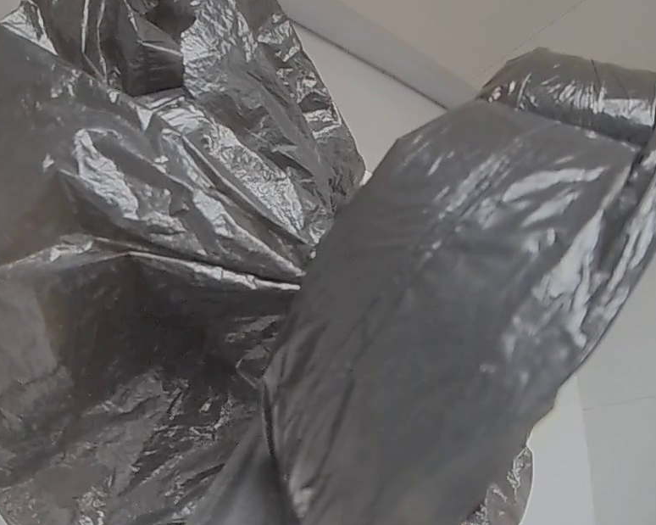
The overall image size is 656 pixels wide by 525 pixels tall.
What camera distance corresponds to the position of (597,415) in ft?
2.875

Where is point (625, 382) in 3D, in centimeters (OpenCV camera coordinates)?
(63.3, 27.1, 84.6)

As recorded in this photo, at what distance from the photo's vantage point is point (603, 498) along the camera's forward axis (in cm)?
81.0

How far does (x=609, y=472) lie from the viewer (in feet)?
2.682

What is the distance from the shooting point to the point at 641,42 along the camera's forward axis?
65.1cm

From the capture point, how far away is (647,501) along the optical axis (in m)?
0.739

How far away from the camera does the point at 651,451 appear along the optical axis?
2.499ft

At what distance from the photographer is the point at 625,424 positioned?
2.698 feet

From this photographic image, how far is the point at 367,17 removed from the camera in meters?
0.613

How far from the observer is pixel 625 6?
576mm
